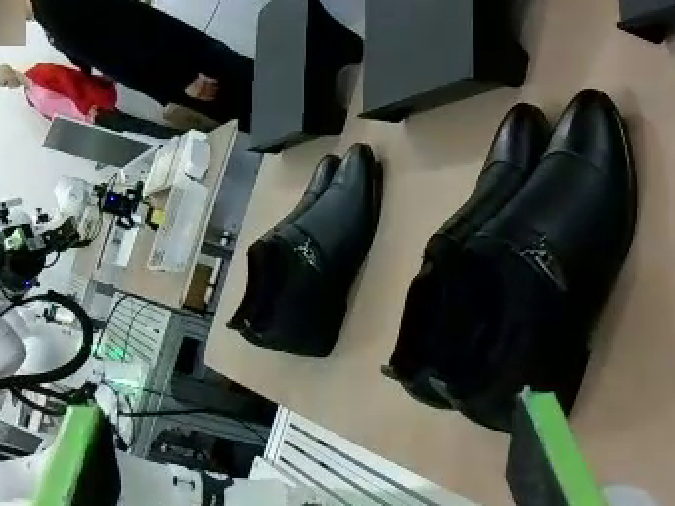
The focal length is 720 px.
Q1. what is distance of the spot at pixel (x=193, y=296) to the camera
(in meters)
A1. 2.055 meters.

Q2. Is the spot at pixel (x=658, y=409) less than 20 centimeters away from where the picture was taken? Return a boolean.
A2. False

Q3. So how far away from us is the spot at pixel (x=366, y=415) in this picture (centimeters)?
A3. 73.7 centimeters.

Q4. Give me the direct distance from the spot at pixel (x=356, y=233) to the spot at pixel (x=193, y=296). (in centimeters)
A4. 129.7 centimeters.

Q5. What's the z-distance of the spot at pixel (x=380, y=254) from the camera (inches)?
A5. 32.4 inches.

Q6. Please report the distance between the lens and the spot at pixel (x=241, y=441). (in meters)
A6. 2.203 meters.

